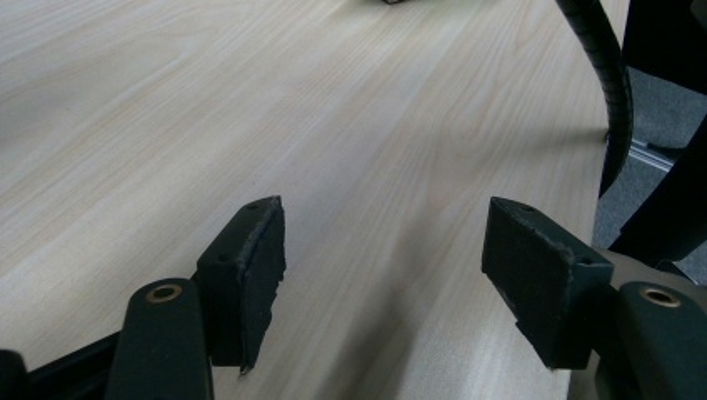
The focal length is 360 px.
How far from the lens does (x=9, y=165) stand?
15.0 cm

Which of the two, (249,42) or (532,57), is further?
(532,57)

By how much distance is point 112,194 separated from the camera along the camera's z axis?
148mm

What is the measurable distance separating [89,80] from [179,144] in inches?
2.60

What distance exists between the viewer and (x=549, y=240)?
76mm

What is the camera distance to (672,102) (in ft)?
4.151

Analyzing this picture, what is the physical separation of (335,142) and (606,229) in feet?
3.327

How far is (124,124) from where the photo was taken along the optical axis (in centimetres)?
16.9

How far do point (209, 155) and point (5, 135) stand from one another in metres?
0.088

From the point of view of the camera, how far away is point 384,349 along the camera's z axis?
4.99 inches

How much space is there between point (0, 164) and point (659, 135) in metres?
1.534

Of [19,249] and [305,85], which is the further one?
[305,85]

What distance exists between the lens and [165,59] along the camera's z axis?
19.7cm

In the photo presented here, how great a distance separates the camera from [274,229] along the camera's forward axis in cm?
9.1

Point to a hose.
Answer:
[612,84]

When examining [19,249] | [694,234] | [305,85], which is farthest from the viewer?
[694,234]

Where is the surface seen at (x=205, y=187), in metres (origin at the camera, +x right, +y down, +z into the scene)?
(-0.063, -0.006, 0.155)

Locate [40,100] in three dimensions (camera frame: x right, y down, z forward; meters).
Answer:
(-0.149, -0.047, 0.171)
